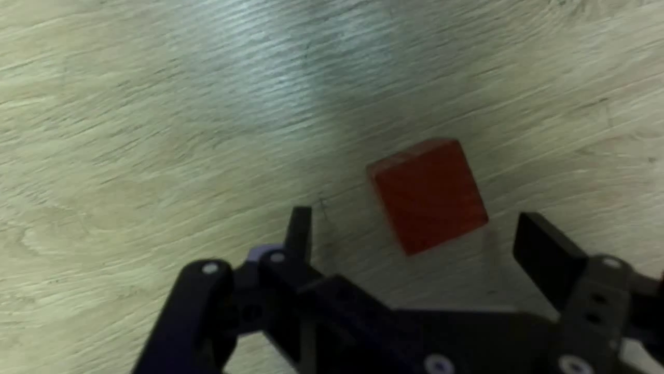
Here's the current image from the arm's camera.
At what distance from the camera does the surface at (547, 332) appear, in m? 0.085 m
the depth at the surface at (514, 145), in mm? 194 mm
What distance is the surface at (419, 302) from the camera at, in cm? 20.6 cm
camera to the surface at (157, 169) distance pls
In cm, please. 19.3 cm
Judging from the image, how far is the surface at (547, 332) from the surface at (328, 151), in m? 0.130 m
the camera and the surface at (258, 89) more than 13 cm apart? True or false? true
